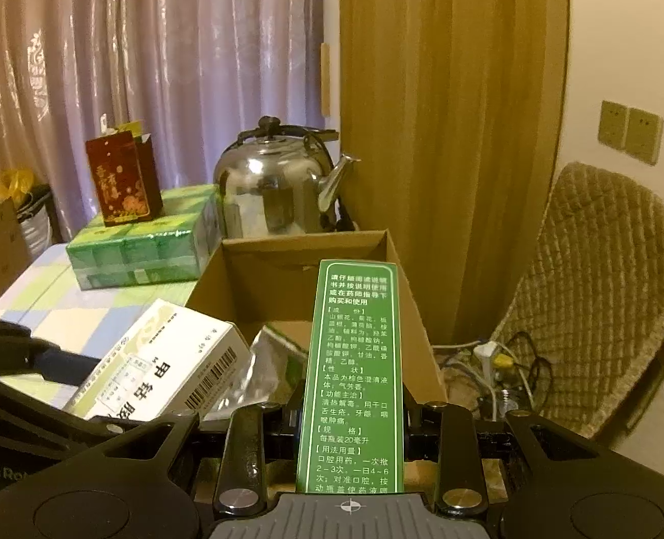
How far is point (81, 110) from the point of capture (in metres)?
1.290

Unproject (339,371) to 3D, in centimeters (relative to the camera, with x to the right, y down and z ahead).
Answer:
(0.2, 2.8, 10.4)

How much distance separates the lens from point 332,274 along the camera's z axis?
0.129 meters

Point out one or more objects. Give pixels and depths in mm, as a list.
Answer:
- narrow green medicine box (353, 373): 103 mm
- white box (167, 368): 168 mm
- cardboard box (310, 251): 466 mm
- silver foil pack (269, 358): 346 mm

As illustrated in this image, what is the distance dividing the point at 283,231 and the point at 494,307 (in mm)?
621

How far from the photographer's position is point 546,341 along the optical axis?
0.698 m

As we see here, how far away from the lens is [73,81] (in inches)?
48.22

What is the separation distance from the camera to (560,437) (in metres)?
0.069

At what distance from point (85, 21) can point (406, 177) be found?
152.3cm

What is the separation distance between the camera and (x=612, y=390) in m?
0.470

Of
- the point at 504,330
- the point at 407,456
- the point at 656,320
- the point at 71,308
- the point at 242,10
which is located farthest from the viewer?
the point at 242,10

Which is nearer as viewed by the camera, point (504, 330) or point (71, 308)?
point (71, 308)

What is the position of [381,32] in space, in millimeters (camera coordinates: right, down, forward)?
(87, -453, 619)

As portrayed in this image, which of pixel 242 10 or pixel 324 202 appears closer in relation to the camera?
pixel 324 202

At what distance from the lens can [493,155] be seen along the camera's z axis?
751 mm

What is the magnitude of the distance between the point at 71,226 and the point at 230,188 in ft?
4.681

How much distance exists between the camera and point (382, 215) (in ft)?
2.659

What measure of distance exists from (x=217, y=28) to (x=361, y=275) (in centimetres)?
156.5
